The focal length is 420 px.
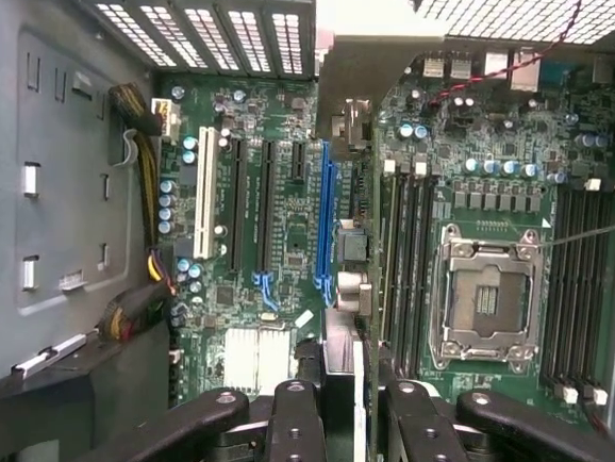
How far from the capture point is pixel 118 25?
0.693ft

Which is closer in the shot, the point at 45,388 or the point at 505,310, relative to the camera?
the point at 45,388

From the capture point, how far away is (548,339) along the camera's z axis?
285 mm

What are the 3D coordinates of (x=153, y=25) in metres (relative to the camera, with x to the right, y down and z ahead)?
(-0.077, -0.103, 0.210)

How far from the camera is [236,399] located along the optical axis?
10.1 centimetres

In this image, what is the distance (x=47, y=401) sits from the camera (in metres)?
0.166

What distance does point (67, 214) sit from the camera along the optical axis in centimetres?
19.8

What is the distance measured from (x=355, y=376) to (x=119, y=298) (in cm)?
15.9

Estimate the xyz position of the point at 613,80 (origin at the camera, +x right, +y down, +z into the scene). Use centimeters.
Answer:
(20.8, -10.2, 27.7)

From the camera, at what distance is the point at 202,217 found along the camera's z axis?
27.7 cm

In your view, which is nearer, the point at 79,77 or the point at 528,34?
the point at 79,77

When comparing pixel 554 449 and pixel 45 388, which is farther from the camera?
pixel 45 388

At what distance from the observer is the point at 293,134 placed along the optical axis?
0.941 ft

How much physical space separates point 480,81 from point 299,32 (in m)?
0.129

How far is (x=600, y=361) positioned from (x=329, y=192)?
228 mm

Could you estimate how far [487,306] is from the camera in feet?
0.944

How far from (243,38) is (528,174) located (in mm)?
201

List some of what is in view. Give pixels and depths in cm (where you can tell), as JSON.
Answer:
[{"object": "silver processor socket", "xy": [486, 304], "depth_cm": 28.8}, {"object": "green motherboard", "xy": [288, 218], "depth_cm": 28.9}, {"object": "gpu", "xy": [346, 133]}]
